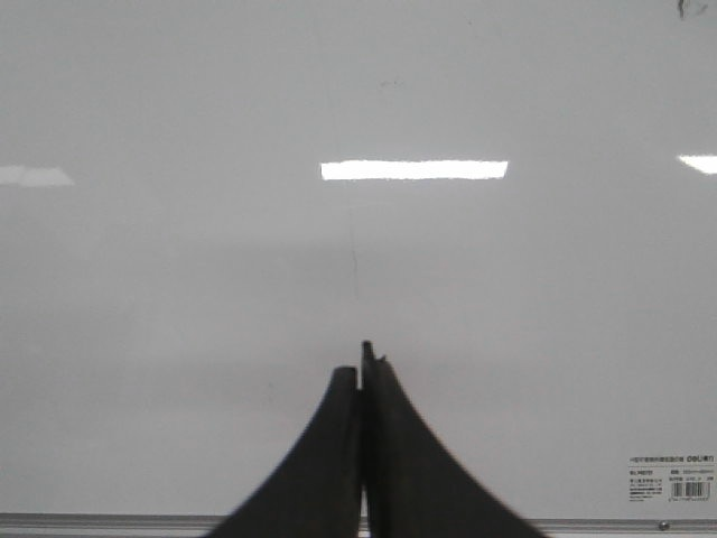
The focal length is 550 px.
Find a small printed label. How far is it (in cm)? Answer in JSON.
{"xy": [671, 481], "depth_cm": 33.0}
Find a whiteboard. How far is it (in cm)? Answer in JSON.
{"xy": [169, 281], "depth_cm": 31.6}
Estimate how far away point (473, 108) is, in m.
0.30
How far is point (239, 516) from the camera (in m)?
0.07
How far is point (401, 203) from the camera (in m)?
0.31
